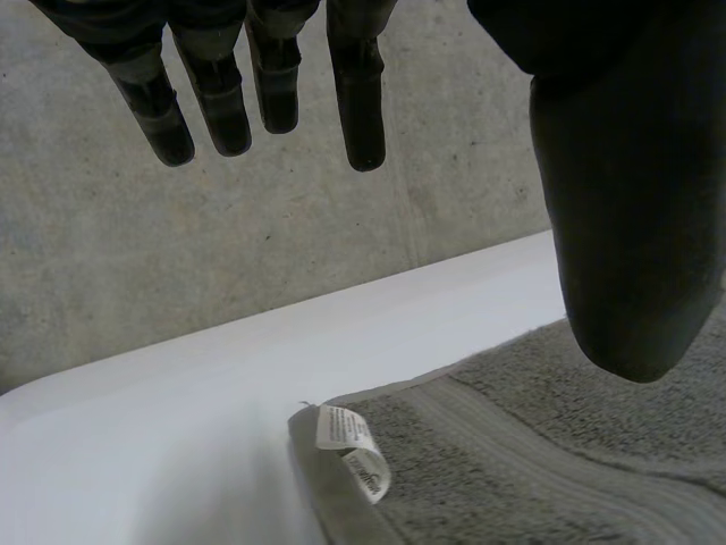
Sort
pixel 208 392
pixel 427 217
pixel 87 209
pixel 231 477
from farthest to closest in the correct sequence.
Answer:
pixel 427 217, pixel 87 209, pixel 208 392, pixel 231 477

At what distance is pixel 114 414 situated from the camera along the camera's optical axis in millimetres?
398

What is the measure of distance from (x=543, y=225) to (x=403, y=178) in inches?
10.76

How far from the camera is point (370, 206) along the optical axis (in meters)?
0.655

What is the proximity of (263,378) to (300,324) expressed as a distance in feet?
0.445

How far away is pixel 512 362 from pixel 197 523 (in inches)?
9.80

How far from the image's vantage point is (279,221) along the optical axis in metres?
0.615

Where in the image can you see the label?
[354,452]

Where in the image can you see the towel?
(545,454)

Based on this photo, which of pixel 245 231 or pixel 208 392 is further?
pixel 245 231

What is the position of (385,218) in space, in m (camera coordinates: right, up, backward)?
(0.031, 0.086, -0.666)

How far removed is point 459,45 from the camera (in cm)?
66.8

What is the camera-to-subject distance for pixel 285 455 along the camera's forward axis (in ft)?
0.965

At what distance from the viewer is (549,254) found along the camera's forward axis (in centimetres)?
61.5

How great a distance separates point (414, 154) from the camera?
0.667 m

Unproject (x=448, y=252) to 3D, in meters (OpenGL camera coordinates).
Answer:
(0.134, 0.038, -0.708)

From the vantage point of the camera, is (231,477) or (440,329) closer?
(231,477)

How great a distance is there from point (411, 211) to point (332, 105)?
0.191m

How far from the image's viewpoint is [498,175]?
71.9 cm
